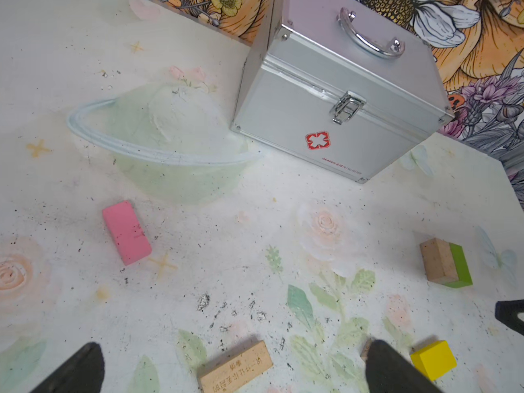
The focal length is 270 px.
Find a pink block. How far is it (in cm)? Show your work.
Pixel: (122, 220)
Edges: (114, 204), (139, 259)
Size in the image = √((139 - 114)² + (259 - 204)²) = 60 px
Physical size ≈ 6.2 cm
Distance = focal length × physical size / size in the image = 270 × 6.2 / 60 = 27.9 cm
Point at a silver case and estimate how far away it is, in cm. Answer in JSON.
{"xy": [307, 64], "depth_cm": 31.6}
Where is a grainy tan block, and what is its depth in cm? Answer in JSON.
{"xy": [242, 368], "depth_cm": 27.1}
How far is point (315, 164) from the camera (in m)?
0.450
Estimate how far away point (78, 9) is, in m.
0.416
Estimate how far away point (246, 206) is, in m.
0.371
